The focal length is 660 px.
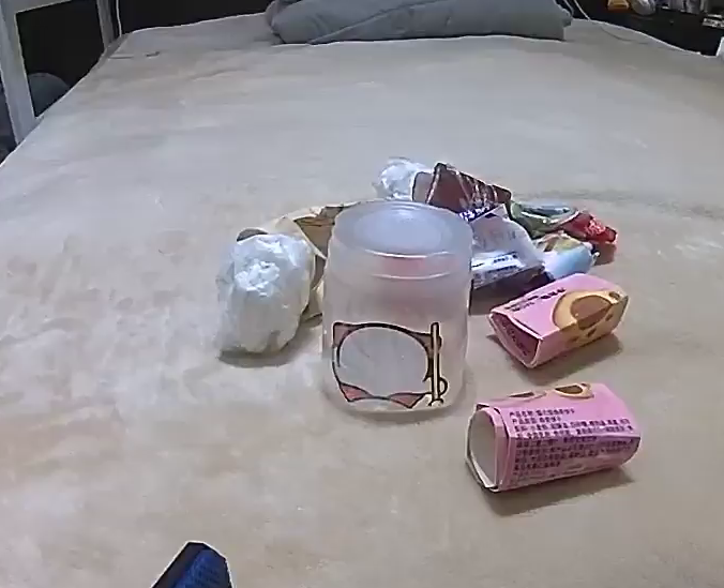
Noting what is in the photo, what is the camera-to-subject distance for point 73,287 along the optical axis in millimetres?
392

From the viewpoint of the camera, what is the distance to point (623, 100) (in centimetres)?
77.4

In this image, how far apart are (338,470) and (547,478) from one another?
8.1 centimetres

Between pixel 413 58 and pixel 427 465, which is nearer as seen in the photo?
pixel 427 465

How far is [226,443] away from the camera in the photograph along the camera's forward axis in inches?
10.41

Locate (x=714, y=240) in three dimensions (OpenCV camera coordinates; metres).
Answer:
(0.246, -0.043, 0.420)

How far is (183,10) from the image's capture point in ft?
6.05

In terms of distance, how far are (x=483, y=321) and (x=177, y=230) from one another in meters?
0.22

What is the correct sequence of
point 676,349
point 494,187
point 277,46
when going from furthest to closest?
point 277,46 → point 494,187 → point 676,349

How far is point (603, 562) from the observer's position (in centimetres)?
21.3

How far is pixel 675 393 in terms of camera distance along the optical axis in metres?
0.29

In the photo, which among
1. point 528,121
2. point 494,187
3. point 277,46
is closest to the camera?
point 494,187

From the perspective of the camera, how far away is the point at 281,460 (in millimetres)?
257

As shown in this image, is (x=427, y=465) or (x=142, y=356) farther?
(x=142, y=356)

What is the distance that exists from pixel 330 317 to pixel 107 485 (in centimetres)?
11.5

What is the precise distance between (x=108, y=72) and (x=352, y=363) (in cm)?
118.5

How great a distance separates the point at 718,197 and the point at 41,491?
51.4 centimetres

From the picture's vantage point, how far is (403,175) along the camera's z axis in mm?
411

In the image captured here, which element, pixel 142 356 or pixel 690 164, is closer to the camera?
pixel 142 356

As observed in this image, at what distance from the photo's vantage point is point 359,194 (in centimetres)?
48.1

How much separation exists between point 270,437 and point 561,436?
11.8 centimetres

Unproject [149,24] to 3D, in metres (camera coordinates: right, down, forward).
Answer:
(-0.676, -0.822, 1.840)

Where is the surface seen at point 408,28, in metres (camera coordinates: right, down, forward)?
(0.080, -0.576, 1.356)
